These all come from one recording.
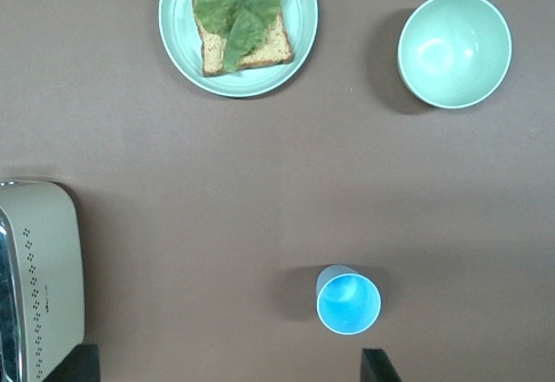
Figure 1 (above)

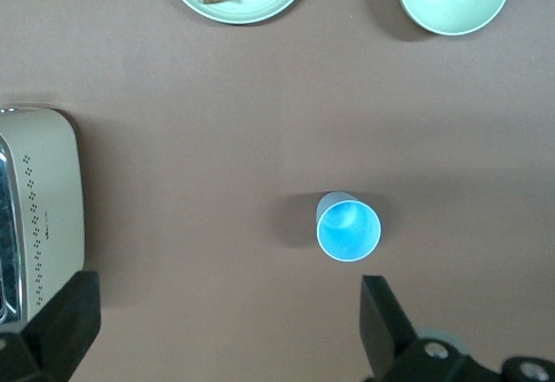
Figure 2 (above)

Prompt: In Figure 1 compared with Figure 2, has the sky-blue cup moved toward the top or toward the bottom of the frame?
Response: Toward the bottom.

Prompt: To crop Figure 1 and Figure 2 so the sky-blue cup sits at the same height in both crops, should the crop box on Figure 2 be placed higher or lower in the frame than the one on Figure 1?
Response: Higher.

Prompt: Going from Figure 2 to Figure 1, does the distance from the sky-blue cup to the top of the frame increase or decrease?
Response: Increase.

